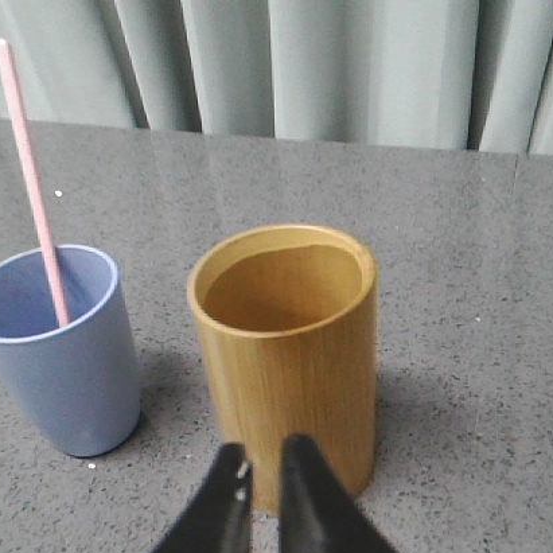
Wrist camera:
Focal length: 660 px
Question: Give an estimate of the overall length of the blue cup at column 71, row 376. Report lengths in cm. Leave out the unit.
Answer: 11.8

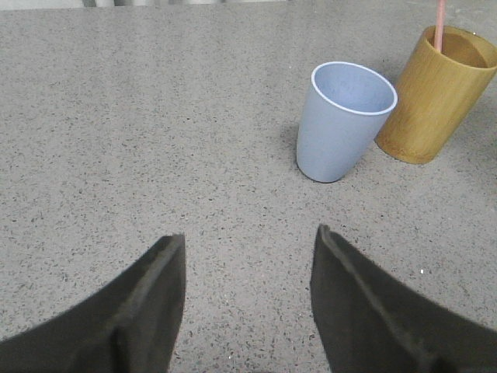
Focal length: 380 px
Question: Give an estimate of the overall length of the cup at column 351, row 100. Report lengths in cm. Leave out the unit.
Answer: 11.6

